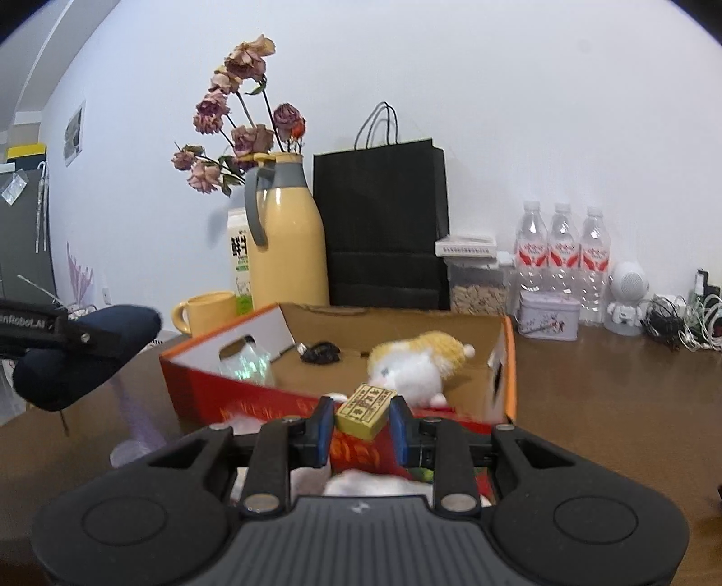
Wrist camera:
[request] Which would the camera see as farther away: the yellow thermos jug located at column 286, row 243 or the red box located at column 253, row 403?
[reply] yellow thermos jug
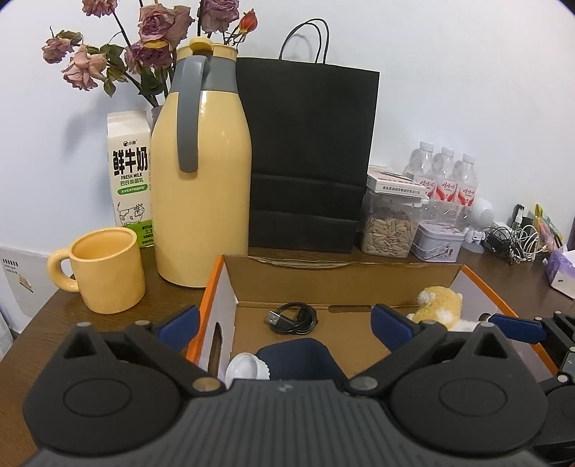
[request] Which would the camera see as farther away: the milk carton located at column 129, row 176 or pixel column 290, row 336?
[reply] milk carton located at column 129, row 176
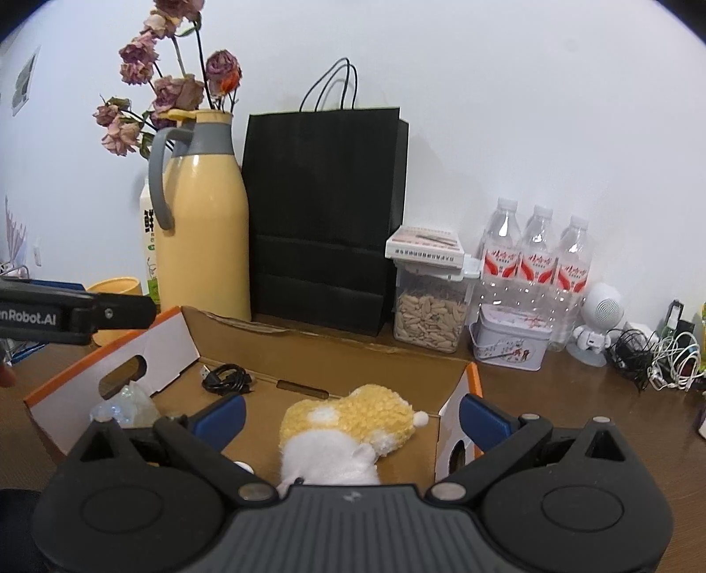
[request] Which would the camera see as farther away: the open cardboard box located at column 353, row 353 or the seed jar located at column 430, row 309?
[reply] seed jar
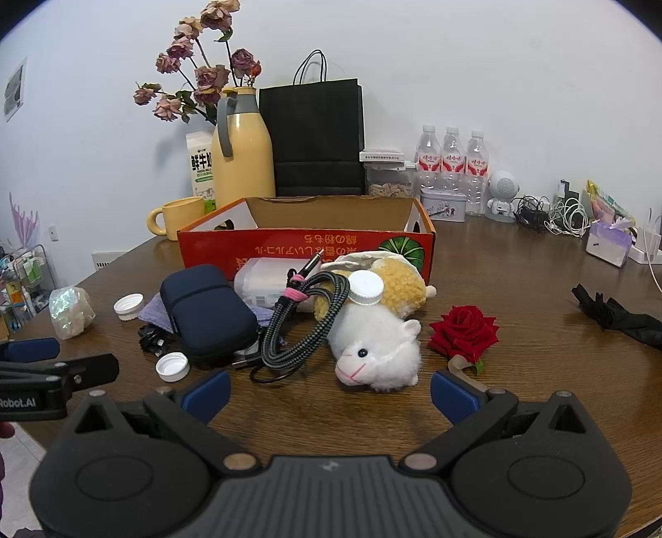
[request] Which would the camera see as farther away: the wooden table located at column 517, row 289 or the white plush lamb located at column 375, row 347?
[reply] wooden table
